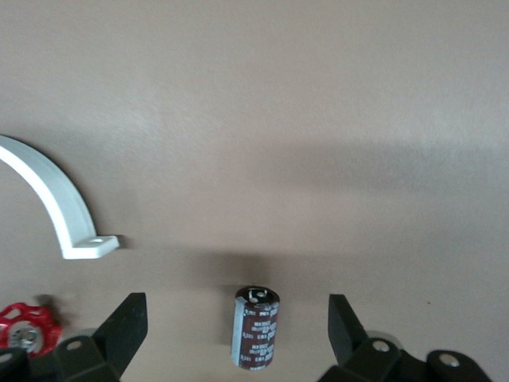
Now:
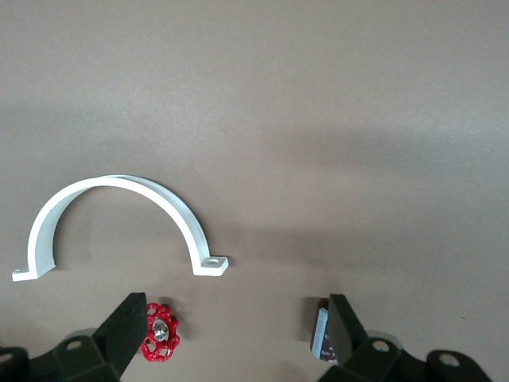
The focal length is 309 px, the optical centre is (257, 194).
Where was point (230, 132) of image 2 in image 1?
[109, 69]
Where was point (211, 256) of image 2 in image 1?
[98, 236]
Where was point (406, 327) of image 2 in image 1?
hidden
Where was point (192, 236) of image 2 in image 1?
[60, 210]
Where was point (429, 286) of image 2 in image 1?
[382, 262]
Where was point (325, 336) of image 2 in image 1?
[244, 335]
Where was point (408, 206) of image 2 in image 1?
[346, 157]
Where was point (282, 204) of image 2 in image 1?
[184, 162]
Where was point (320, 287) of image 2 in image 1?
[242, 272]
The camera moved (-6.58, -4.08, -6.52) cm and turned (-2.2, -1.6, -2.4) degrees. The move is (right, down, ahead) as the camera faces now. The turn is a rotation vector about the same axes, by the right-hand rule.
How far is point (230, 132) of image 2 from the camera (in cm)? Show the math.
Same point in image 1: (109, 69)
Lens distortion: small
With the camera's turn undone = (109, 69) rotated by (2.2, 1.6, 2.4) degrees = (123, 51)
Parallax in x = 123 - 230 = -107 px
Pixels from centre = 123 - 257 = -134 px
Depth = (focal length * move right - pixels from centre * move ahead) / parallax = (309 * (-6.58) - (-134) * (-6.52)) / (-107) = (-2033.22 - 873.68) / (-107) = -2906.9 / (-107) = 27.2 cm
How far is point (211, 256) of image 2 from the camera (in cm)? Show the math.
Same point in image 1: (98, 236)
Lens distortion: small
With the camera's turn undone = (98, 236) rotated by (2.2, 1.6, 2.4) degrees = (108, 217)
Parallax in x = 108 - 211 = -103 px
Pixels from centre = 108 - 257 = -149 px
Depth = (focal length * move right - pixels from centre * move ahead) / parallax = (309 * (-6.58) - (-149) * (-6.52)) / (-103) = (-2033.22 - 971.48) / (-103) = -3004.7 / (-103) = 29.2 cm
